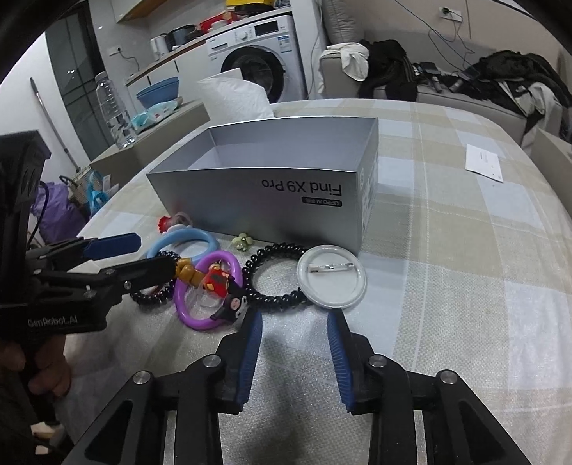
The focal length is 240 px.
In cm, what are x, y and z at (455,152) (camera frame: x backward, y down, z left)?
(-23.5, -10.5, -21.0)

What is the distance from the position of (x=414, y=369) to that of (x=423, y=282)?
0.056 m

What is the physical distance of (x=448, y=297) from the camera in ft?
0.381

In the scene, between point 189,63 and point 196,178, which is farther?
point 189,63

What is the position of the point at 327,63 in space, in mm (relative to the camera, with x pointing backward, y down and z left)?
(-943, -822, -186)

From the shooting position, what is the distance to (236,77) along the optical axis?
1.339ft

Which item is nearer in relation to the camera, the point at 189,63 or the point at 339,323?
the point at 339,323

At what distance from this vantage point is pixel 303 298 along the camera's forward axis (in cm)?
13.4

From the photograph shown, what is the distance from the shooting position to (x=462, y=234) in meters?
0.146

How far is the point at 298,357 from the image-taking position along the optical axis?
0.113 metres

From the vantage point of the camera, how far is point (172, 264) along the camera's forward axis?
0.146 meters

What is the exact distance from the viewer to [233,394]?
6.2cm

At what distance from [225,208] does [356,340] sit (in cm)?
13.0

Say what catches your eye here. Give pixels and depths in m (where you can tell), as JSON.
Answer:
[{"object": "small flower charm", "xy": [242, 241], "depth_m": 0.179}, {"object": "paper slip", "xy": [484, 163], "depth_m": 0.209}, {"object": "open silver phone box", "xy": [269, 200], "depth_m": 0.147}, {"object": "purple ring", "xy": [183, 307]}, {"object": "white pin badge", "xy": [332, 282], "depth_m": 0.136}]

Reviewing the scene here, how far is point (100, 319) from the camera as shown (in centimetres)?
8.3

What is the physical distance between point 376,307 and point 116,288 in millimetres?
146

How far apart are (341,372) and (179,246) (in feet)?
0.582

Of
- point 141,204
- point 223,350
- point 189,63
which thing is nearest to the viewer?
point 223,350
